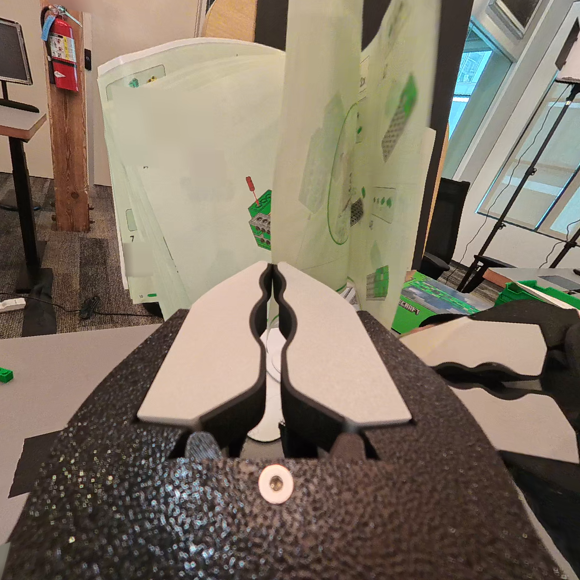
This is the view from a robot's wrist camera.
the single green brick near column 1, row 374 depth	0.27 m.
the green set box near column 426, row 300 depth value	0.60 m.
the point at column 479, row 371 depth value	0.14 m.
larger camera distance the point at column 471, row 118 or the point at column 445, row 287	The point at column 471, row 118.
camera range to the point at column 555, row 217	3.57 m.
